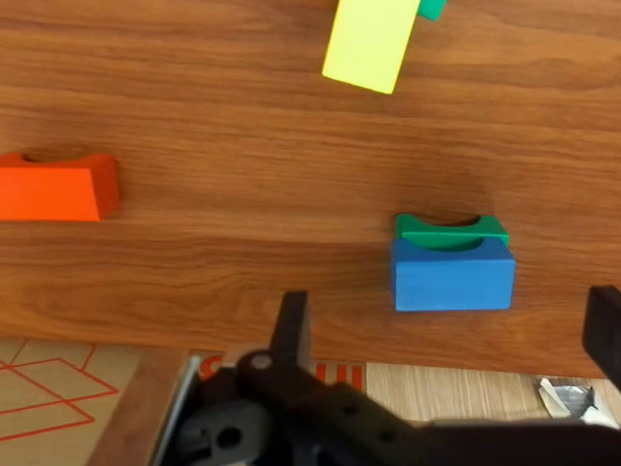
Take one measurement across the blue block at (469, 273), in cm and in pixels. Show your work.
Real size: about 6.5 cm
Opposite edges: (392, 275), (513, 273)
Size in the image = sqrt((513 - 392)^2 + (275 - 273)^2) = 121 px
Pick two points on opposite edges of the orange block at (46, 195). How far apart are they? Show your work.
Real size: about 3.3 cm
Opposite edges: (46, 161), (46, 220)
Size in the image = 220 - 161 = 59 px
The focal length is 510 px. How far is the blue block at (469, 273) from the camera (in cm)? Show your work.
Depth = focal length * real size / size in the image = 510 * 6.5 / 121 = 27.4 cm
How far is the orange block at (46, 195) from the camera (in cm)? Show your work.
Depth = focal length * real size / size in the image = 510 * 3.3 / 59 = 28.5 cm
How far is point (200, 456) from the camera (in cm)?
10.4
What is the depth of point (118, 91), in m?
0.283
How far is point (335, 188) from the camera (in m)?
0.313
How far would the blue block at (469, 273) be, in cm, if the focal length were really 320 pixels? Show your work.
Depth = focal length * real size / size in the image = 320 * 6.5 / 121 = 17.2 cm
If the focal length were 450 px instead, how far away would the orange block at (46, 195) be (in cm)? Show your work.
Depth = focal length * real size / size in the image = 450 * 3.3 / 59 = 25.2 cm
